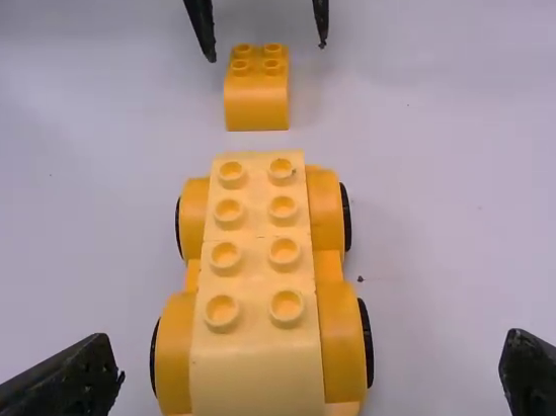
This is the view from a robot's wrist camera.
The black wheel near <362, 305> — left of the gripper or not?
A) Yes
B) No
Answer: B)
